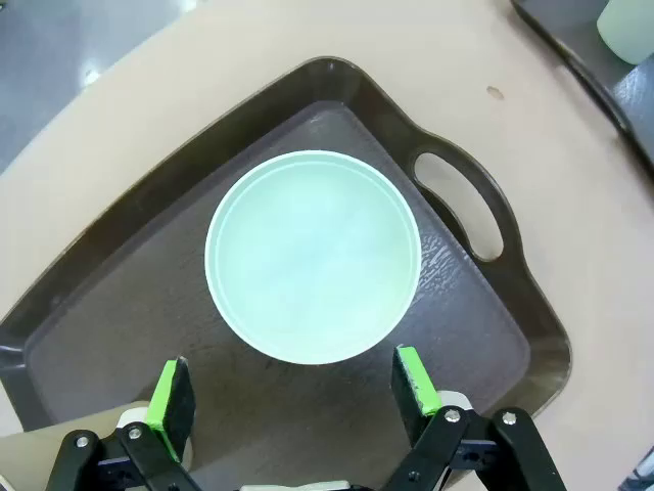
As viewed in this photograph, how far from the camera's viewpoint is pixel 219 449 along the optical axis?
231 mm

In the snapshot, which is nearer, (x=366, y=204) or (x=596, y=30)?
(x=366, y=204)

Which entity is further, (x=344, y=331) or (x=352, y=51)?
(x=352, y=51)

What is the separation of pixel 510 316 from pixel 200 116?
10.85 inches

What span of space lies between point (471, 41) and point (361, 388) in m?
0.293

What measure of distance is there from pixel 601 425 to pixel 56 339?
0.457m

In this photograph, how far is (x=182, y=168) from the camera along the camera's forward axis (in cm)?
24.4

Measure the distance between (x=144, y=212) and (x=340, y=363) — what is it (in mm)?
175

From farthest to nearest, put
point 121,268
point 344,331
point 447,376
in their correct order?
point 121,268 > point 447,376 > point 344,331

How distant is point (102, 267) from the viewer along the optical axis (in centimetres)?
25.4

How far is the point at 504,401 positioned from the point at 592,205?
170 mm

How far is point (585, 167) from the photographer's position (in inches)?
9.68

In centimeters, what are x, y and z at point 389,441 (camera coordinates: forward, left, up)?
(22.7, -4.8, -12.7)

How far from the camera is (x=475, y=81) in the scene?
260mm

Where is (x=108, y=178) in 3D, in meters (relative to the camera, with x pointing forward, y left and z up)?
(0.268, 0.173, 0.062)

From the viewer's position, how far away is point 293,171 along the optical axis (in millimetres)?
201

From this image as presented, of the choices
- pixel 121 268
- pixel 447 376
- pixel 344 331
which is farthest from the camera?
pixel 121 268

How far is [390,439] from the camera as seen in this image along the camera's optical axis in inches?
8.95

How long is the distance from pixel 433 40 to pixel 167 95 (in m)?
0.230

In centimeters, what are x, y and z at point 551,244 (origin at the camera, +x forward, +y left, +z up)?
(24.0, -17.3, 0.6)

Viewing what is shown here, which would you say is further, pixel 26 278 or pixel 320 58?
pixel 26 278

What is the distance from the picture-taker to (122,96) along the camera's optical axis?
28.0cm

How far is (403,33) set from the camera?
10.63 inches
